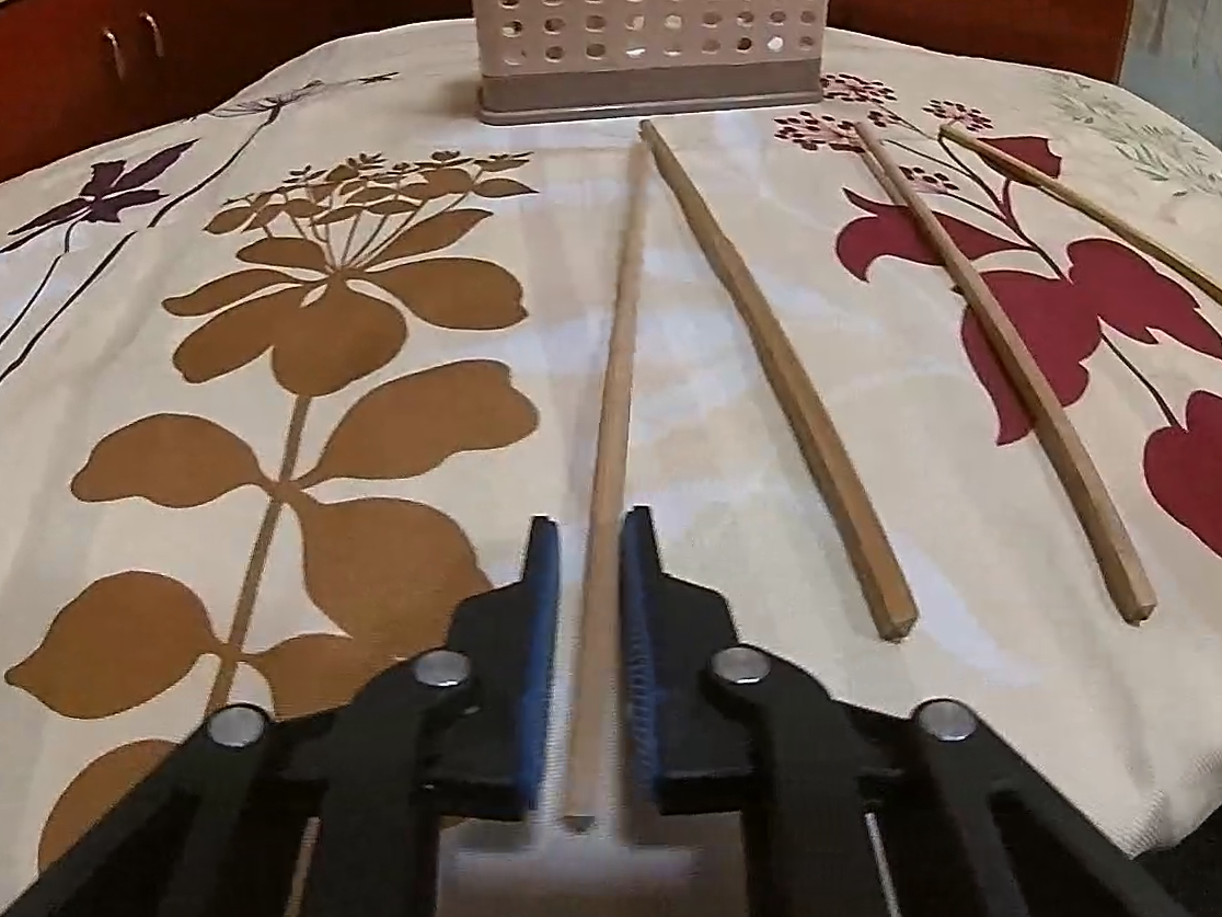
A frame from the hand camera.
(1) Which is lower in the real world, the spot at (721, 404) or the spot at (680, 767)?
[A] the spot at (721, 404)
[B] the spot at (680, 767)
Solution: [A]
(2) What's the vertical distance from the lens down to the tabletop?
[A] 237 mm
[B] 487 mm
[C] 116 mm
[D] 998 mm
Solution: [C]
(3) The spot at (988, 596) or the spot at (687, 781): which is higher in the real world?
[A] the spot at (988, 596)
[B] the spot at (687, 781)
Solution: [B]
